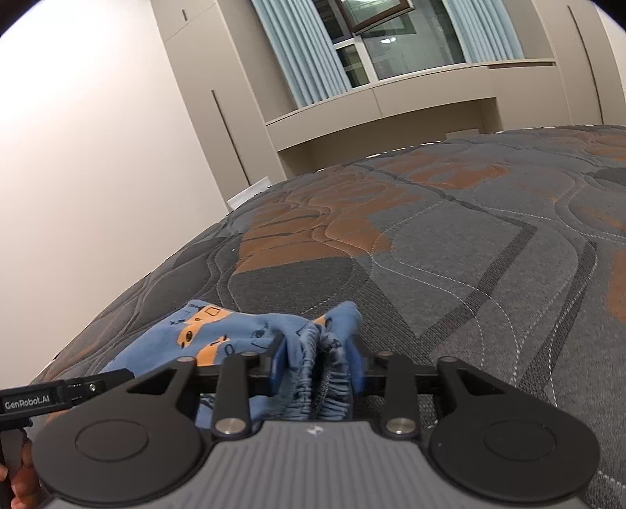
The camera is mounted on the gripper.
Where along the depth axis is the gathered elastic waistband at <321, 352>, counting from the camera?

Looking through the camera, the gathered elastic waistband at <321, 352> is about 126 mm away.

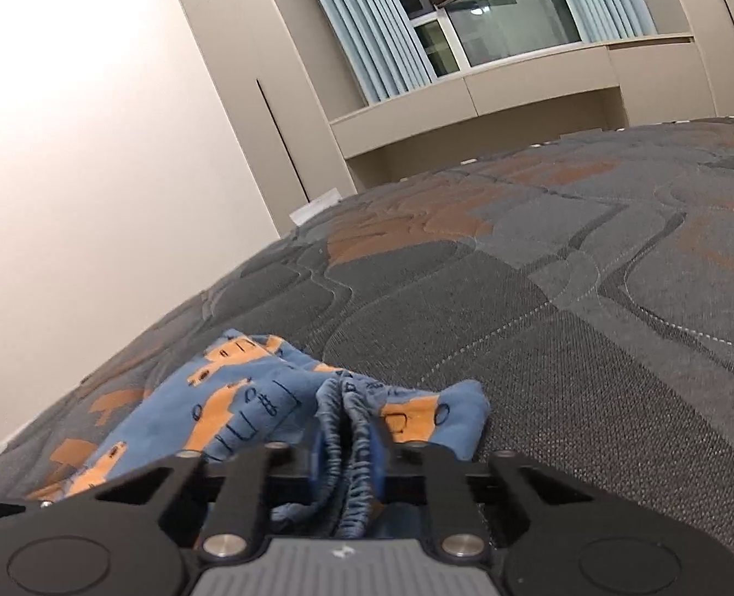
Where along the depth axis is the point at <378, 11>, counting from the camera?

Looking through the camera, the point at <378, 11> is about 1878 mm away.

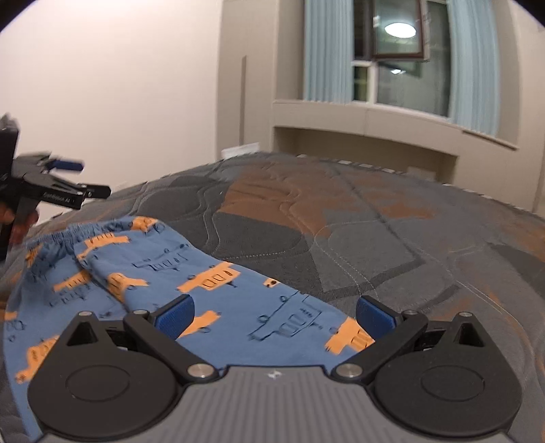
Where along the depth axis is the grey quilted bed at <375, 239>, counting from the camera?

Looking through the camera, the grey quilted bed at <375, 239> is about 439 mm away.

